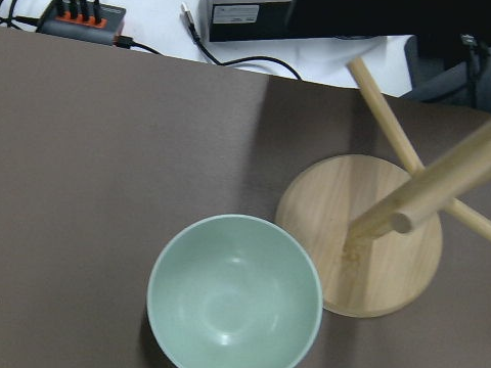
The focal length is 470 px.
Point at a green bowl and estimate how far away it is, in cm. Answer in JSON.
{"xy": [235, 300], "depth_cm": 40.5}
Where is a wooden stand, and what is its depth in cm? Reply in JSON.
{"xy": [345, 208], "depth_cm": 42.6}
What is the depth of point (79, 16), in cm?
56.0
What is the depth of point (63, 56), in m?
0.470
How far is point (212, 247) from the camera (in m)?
0.395
